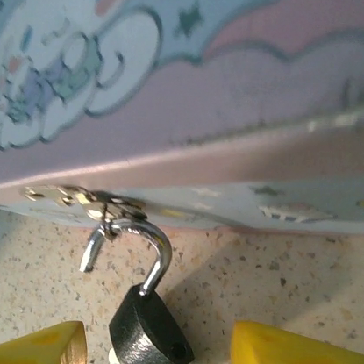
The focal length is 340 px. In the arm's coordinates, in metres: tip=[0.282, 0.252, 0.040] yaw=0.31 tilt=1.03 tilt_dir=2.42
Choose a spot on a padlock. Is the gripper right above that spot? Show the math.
Padlock: pixel (150, 336)
Where the gripper would land: (221, 338)
Gap right in the image: about -0.015 m
Gap up in the image: about 0.002 m
Image right, in the arm's axes = (cos(yaw), sin(yaw)) = (cos(0.31), sin(0.31)) = (0.952, 0.305)
Image up, in the arm's axes = (-sin(yaw), cos(yaw)) = (-0.305, 0.952)
Move = gap right * image right + gap up * image up = -0.015 * (0.952, 0.305) + 0.002 * (-0.305, 0.952) = (-0.015, -0.003) m
Goal = tip + move = (0.282, 0.252) + (-0.015, -0.003) = (0.267, 0.249) m
Distance to move = sqrt((-0.015)^2 + (-0.003)^2) = 0.015 m
Lined up (within 0.02 m)? 0.015 < 0.02, so yes
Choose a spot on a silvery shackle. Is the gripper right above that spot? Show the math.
Silvery shackle: pixel (160, 251)
Where the gripper would land: (221, 338)
Gap right in the image: about -0.003 m
Gap up in the image: about 0.026 m
Image right, in the arm's axes = (cos(yaw), sin(yaw)) = (cos(0.31), sin(0.31)) = (0.952, 0.305)
Image up, in the arm's axes = (-sin(yaw), cos(yaw)) = (-0.305, 0.952)
Move = gap right * image right + gap up * image up = -0.003 * (0.952, 0.305) + 0.026 * (-0.305, 0.952) = (-0.011, 0.024) m
Goal = tip + move = (0.282, 0.252) + (-0.011, 0.024) = (0.271, 0.276) m
Distance to move = sqrt((-0.011)^2 + 0.024^2) = 0.026 m
Lined up (within 0.02 m)? 0.026 >= 0.02, so no
